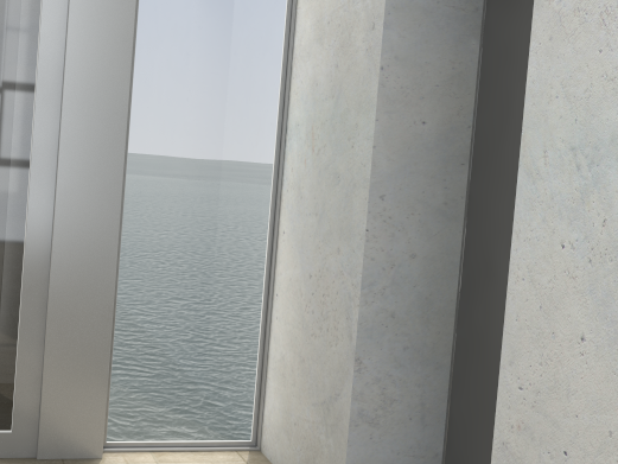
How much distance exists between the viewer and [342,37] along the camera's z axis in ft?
12.2

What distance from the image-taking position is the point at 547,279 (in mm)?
2438

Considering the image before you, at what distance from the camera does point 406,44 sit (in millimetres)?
3414

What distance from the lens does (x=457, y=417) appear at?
3538 millimetres

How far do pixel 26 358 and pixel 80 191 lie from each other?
663mm

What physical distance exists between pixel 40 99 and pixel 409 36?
1401 millimetres

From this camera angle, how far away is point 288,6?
423cm

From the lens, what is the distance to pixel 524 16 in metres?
3.24

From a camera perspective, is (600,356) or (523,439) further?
(523,439)

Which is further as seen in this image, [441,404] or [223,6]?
[223,6]

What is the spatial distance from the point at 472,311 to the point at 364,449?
578 mm

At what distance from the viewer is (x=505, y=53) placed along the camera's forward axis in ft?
11.0

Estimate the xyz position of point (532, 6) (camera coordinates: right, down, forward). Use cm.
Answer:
(68, -68, 321)

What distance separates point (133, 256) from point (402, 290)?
1.18m

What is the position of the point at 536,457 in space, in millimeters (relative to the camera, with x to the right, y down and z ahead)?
(517, 512, 2449)

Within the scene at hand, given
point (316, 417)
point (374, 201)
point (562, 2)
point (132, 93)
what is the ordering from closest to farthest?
point (562, 2) < point (374, 201) < point (316, 417) < point (132, 93)

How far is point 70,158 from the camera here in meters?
3.89

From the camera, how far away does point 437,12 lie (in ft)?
11.3

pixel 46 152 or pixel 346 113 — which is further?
pixel 46 152

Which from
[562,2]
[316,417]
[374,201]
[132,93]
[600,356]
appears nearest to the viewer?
[600,356]

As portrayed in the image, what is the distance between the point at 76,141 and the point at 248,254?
0.85 metres

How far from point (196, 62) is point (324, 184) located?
78 cm

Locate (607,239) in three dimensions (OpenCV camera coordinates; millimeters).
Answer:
(622, 14, 2233)
